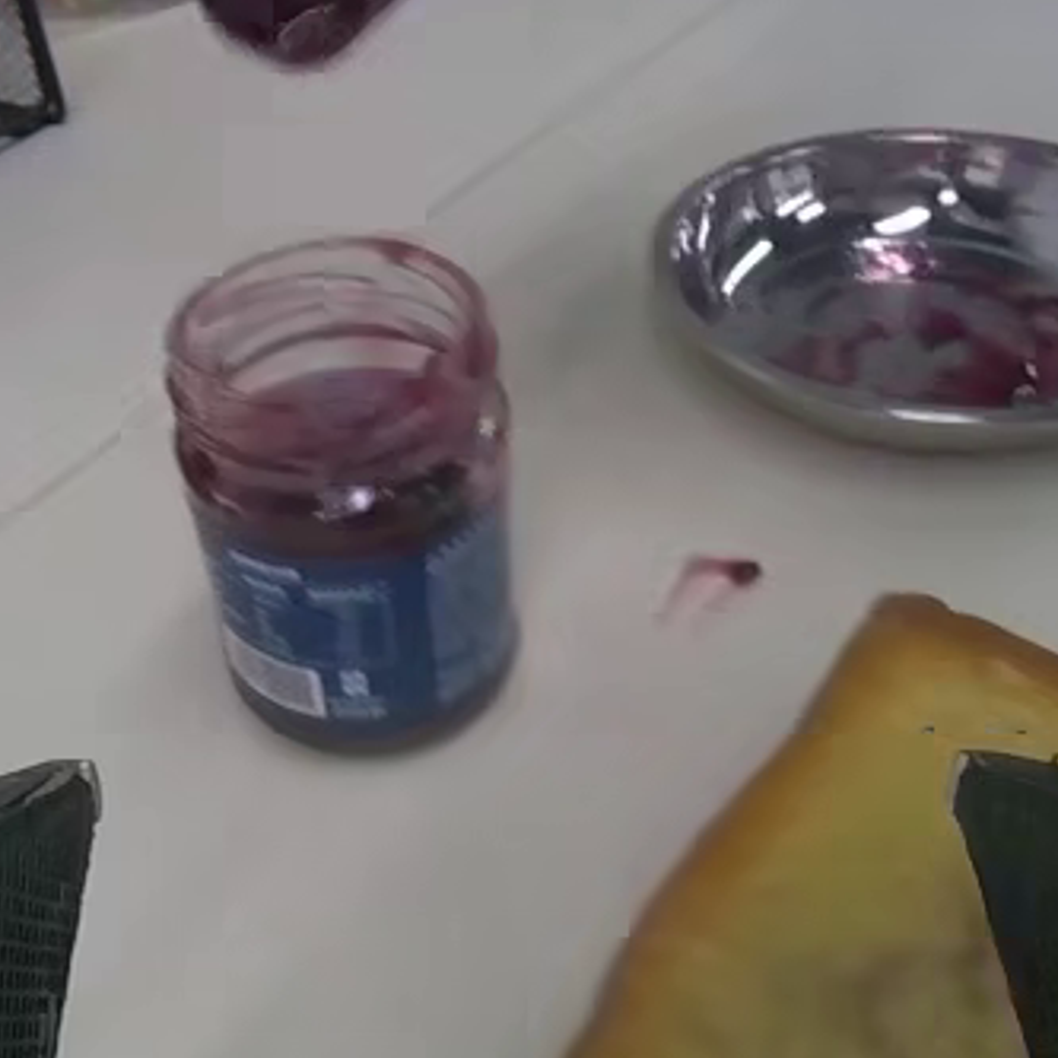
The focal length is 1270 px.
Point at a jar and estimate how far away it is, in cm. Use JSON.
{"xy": [332, 554], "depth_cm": 20.4}
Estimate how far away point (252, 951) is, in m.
0.214
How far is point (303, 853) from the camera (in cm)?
22.8
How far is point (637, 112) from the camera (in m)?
0.432
